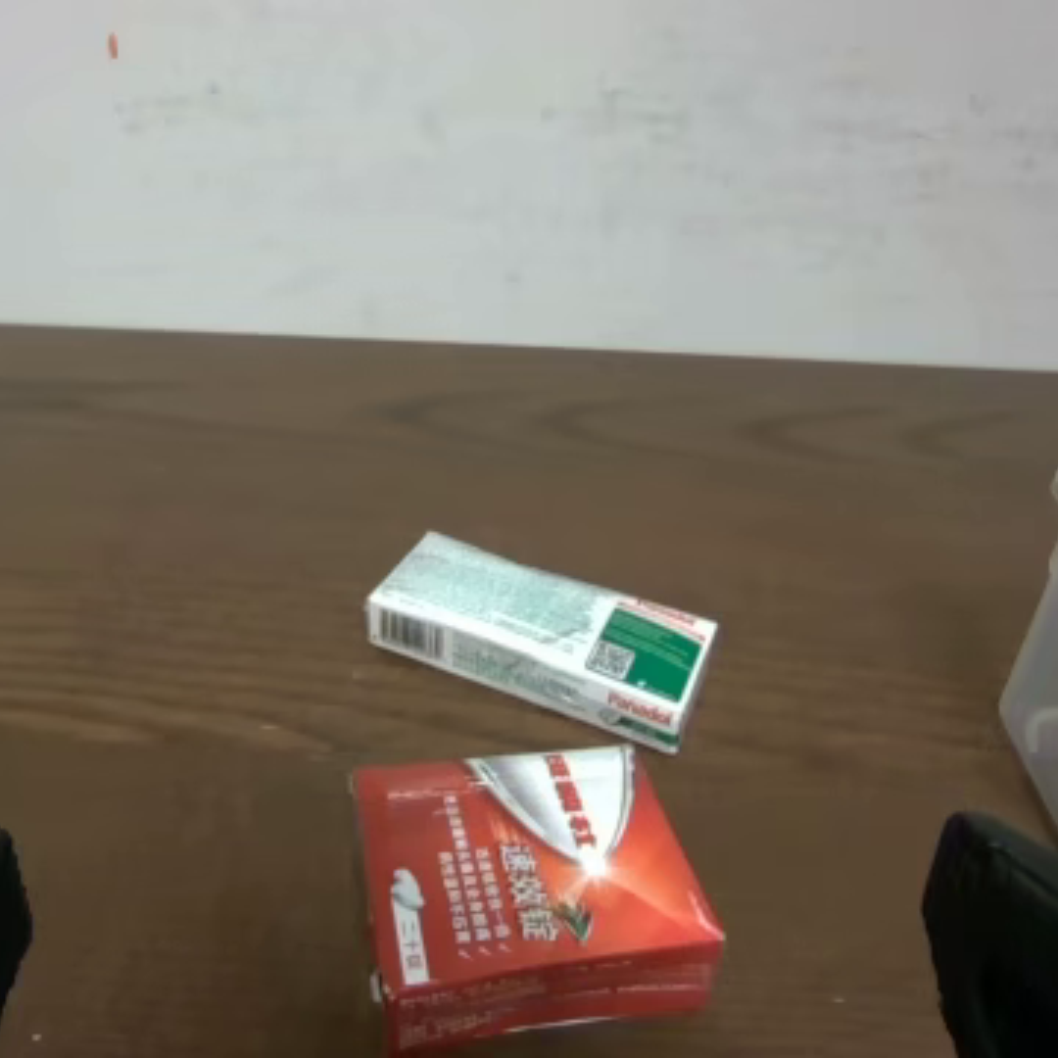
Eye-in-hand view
The real-world length of the white-and-green box at column 542, row 636 comes to approximately 11.7 cm.
The breadth of the white-and-green box at column 542, row 636 is about 4.7 cm.
distance from the red box at column 530, row 894 to the white-and-green box at column 542, row 636 is roughly 11.0 cm
Between the white-and-green box at column 542, row 636 and the red box at column 530, row 894, the one more in the foreground is the red box.
